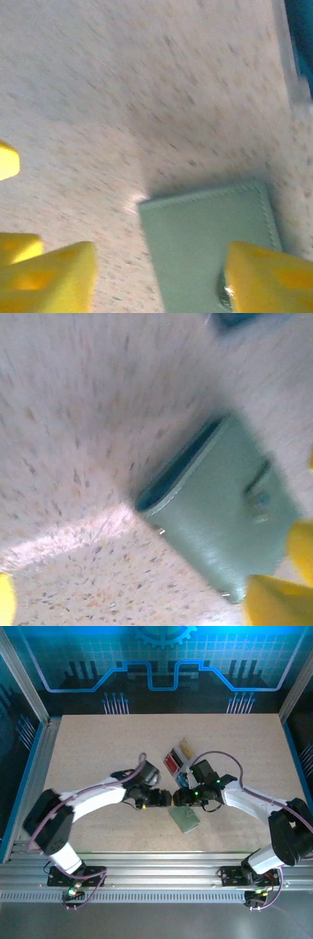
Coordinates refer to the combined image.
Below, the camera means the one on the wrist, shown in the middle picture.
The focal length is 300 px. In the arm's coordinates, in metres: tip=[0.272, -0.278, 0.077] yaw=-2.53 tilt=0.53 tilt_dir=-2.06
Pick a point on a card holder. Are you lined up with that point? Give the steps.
Card holder: pixel (224, 517)
Where the gripper would land: (64, 517)
Error right in the picture: about 0.087 m
Error up in the picture: about -0.008 m
Picture right, in the arm's axes = (cos(yaw), sin(yaw)) = (cos(-2.53), sin(-2.53)) = (-0.819, -0.574)
Picture up, in the arm's axes = (-sin(yaw), cos(yaw)) = (0.574, -0.819)
Move = error right * picture right + error up * picture up = 0.087 * (-0.819, -0.574) + (-0.008) * (0.574, -0.819) = (-0.076, -0.043) m
Goal = tip + move = (0.272, -0.278) + (-0.076, -0.043) = (0.196, -0.321) m
Length of the move = sqrt((-0.076)^2 + (-0.043)^2) = 0.087 m
Lined up (within 0.02 m)? 0.087 >= 0.02, so no
